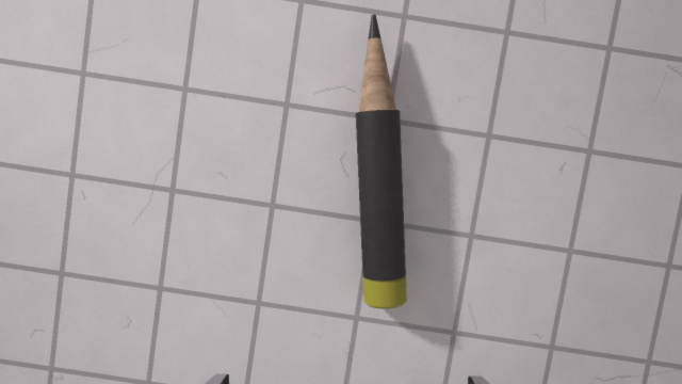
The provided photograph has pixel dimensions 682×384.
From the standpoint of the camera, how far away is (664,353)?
0.19 m

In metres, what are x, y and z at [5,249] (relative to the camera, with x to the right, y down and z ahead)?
(-0.133, 0.023, 0.190)

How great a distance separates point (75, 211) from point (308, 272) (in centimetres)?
9.5

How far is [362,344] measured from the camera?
192 mm

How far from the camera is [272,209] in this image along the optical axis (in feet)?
0.62

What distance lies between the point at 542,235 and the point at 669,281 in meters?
0.05

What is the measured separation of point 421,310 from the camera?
0.19 m

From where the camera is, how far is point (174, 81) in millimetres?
184

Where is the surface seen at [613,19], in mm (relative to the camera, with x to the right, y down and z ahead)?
(104, -65, 182)

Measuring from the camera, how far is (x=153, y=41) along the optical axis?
7.20 inches

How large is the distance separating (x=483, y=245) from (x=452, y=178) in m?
0.03

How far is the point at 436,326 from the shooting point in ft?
0.63

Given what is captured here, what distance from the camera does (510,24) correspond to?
0.18 m

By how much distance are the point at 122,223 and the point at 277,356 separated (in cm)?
8.1
